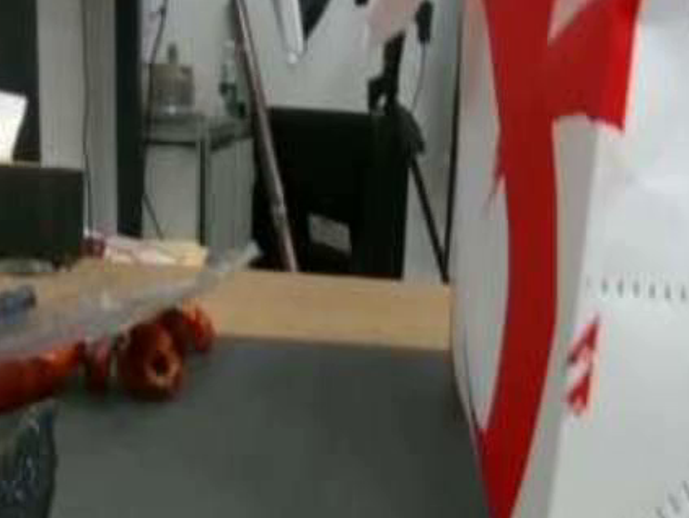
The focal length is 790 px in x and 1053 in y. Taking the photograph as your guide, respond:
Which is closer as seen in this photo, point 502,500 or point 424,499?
point 502,500

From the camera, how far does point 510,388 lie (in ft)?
0.988

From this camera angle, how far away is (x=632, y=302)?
243 mm

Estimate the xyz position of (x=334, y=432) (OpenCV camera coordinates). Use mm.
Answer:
(-6, 76, 451)

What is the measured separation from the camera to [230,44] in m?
2.764

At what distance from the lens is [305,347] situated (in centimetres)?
59.3

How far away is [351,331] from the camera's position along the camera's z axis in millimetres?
641

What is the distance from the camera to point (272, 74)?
281.3 cm

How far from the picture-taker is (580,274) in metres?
0.242

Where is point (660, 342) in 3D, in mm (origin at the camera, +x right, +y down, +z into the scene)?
(96, 20, 244)

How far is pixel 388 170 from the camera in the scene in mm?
2349

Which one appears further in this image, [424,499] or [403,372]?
[403,372]

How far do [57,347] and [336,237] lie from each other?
89.35 inches

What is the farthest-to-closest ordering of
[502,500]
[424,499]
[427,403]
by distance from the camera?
[427,403] > [424,499] > [502,500]

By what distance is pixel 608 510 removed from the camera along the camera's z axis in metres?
0.251

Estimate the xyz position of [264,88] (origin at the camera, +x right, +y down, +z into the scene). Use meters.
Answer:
(-0.280, -0.430, 2.807)

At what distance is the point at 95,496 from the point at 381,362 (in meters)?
0.259

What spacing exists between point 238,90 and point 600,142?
8.196ft

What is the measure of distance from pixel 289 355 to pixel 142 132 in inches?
39.68

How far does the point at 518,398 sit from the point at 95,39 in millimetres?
1162

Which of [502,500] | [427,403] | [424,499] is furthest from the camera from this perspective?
[427,403]

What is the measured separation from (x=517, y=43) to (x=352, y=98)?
256.8cm

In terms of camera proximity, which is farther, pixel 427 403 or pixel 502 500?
pixel 427 403
